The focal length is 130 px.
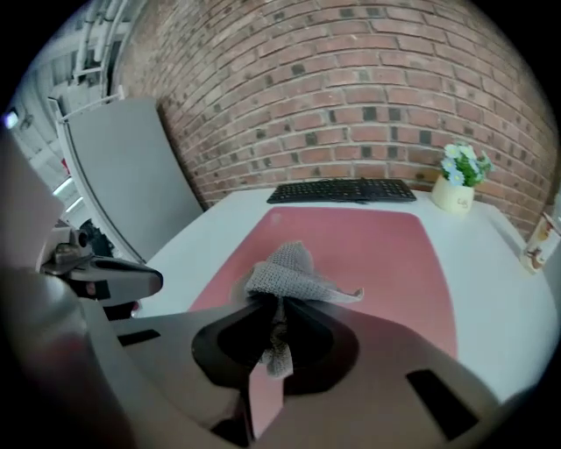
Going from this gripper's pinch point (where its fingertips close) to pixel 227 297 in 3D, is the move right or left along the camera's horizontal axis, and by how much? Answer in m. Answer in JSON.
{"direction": "left", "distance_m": 0.084}

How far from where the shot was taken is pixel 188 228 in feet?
1.541

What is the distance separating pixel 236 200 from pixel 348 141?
0.488 metres

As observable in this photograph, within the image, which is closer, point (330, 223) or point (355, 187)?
point (330, 223)

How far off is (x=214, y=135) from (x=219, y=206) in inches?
13.60

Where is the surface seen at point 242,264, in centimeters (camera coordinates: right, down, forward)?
(-7.8, 7.2, 25.2)

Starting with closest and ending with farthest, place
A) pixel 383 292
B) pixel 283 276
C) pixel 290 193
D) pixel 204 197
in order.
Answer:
pixel 283 276 < pixel 383 292 < pixel 290 193 < pixel 204 197

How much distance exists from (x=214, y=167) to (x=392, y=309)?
2.767 ft

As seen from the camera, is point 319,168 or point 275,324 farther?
point 319,168

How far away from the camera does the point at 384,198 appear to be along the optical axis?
28.5cm

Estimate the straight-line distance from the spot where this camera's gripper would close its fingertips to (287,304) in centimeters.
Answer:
1.8

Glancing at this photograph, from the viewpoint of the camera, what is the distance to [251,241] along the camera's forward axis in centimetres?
30.4

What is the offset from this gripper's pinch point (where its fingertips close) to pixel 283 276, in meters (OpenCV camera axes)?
(0.009, -0.016, -0.008)

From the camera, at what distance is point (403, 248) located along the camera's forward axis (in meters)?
0.183

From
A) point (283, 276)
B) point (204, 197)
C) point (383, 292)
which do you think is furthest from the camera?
point (204, 197)

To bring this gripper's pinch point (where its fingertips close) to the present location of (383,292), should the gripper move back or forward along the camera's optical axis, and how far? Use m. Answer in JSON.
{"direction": "forward", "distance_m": 0.037}

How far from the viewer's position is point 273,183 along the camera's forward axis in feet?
1.854

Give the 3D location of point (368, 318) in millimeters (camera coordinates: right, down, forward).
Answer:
(51, 53, 60)

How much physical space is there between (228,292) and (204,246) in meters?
0.186

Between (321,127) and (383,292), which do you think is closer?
(383,292)

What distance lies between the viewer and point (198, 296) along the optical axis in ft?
0.683

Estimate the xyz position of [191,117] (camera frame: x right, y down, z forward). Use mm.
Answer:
(-456, -559, 473)

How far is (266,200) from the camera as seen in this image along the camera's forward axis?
1.441 feet

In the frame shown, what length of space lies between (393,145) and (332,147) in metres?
0.195

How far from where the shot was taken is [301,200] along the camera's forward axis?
1.283 feet

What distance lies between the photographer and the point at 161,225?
1.935 feet

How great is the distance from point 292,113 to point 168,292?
2.023ft
